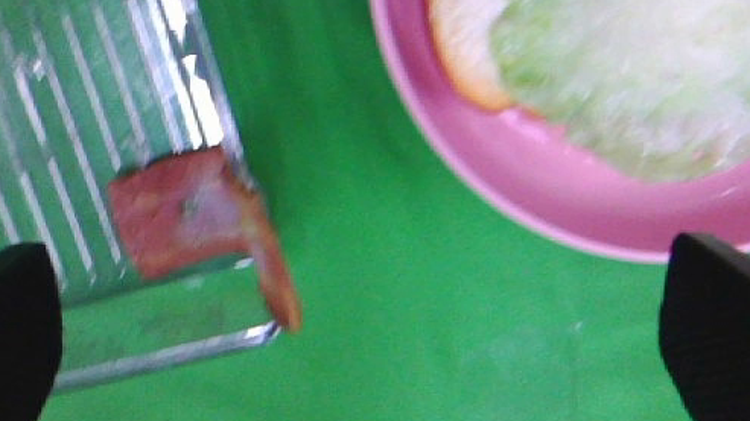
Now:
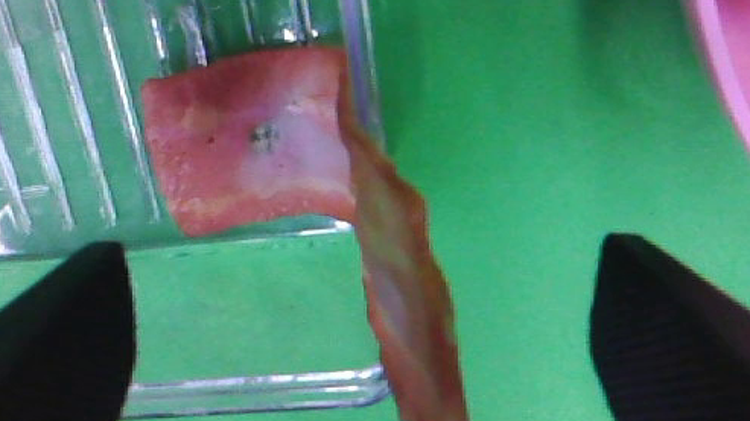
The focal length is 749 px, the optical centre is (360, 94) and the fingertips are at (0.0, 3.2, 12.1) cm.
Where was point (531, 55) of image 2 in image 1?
[345, 137]
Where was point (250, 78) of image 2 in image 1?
[174, 172]
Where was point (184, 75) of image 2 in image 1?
[133, 176]
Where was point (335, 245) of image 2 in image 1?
[242, 271]
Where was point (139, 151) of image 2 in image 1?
[108, 230]
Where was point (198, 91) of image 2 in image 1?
[143, 185]
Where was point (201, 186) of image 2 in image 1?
[152, 245]
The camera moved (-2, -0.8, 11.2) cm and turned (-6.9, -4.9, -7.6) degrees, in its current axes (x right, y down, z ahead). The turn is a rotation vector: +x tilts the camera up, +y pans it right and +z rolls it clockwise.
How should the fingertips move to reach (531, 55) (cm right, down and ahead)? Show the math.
Match in image 1: (345, 137)
Lens distortion: small
With the camera's turn undone = (345, 137) rotated by (6.9, 4.9, 7.6) degrees = (409, 49)
Parallax in x = 409 − 531 = -122 px
Pixels from centre = 409 − 360 = 49 px
Depth = (focal length × move right − pixels from centre × move ahead) ÷ parallax = (749 × (-2) − 49 × 11.2) ÷ (-122) = (-1498 − 548.8) ÷ (-122) = -2046.8 ÷ (-122) = 16.8 cm
Right of the camera = (x − centre x) × depth ÷ focal length = (531 − 360) × 16.8 ÷ 749 = 3.8 cm
Down from the camera = (y − centre y) × depth ÷ focal length = (55 − 94) × 16.8 ÷ 749 = -0.9 cm
Offset = (right, down, depth) − fingertips = (3.8, -0.9, 16.8) − (0.0, 3.2, 12.1) = (3.8, -4.1, 4.7) cm
Is that point where the fingertips would close? no
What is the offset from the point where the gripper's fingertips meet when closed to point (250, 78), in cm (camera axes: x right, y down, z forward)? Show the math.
Match in image 1: (174, 172)
Lens distortion: small, but the point shifts too little to triangulate reliably
Estimated depth ≈ 16.7 cm
Right of the camera = (x − centre x) × depth ÷ focal length = (250 − 360) × 16.7 ÷ 749 = -2.5 cm
Down from the camera = (y − centre y) × depth ÷ focal length = (78 − 94) × 16.7 ÷ 749 = -0.4 cm
Offset = (right, down, depth) − fingertips = (-2.5, -0.4, 16.7) − (0.0, 3.2, 12.1) = (-2.5, -3.6, 4.6) cm
Is that point where the fingertips would close? no
